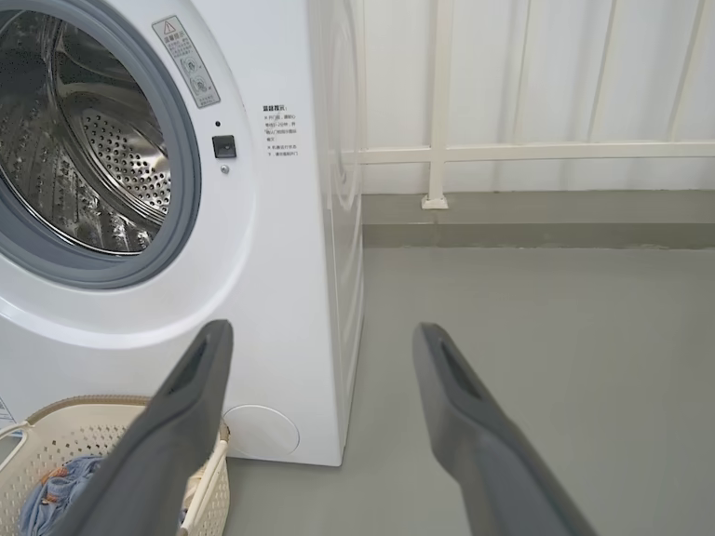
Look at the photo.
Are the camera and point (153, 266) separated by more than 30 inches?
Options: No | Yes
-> No
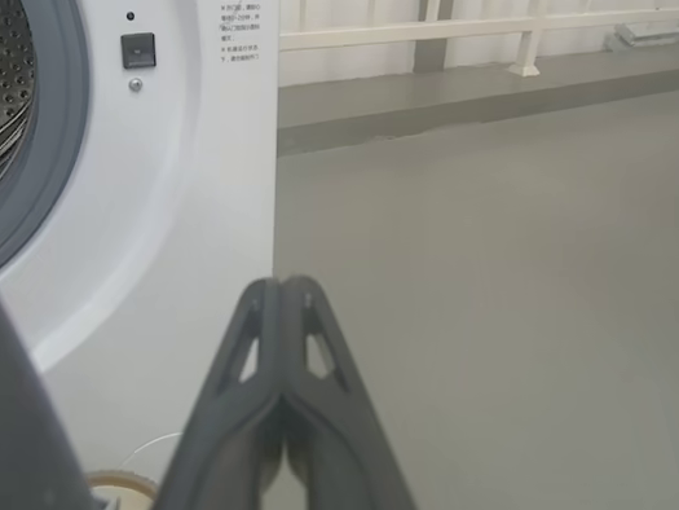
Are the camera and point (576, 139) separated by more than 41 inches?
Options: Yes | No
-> Yes
